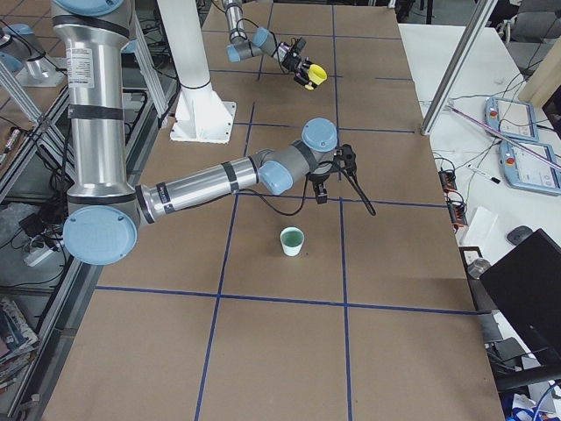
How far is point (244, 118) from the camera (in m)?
1.51
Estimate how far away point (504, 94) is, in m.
1.77
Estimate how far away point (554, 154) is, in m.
1.49
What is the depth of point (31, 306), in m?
1.73
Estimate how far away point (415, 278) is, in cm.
105.8
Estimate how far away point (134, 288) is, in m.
1.04
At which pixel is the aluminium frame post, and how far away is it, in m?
(482, 15), 1.015 m
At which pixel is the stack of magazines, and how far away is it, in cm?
(18, 342), 151.8 cm
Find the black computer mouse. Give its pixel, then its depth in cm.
(516, 234), 123.2 cm
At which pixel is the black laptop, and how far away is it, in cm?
(525, 287), 83.0 cm
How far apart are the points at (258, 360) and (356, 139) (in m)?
0.98
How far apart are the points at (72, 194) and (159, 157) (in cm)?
81.4
